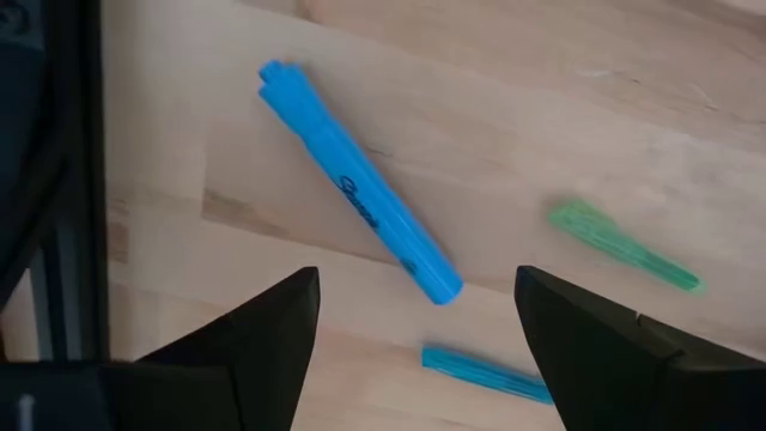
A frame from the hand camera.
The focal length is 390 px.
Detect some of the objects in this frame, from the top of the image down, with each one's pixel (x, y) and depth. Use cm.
- blue highlighter marker: [286, 87], 13.9 cm
- green marker: [577, 218], 17.5 cm

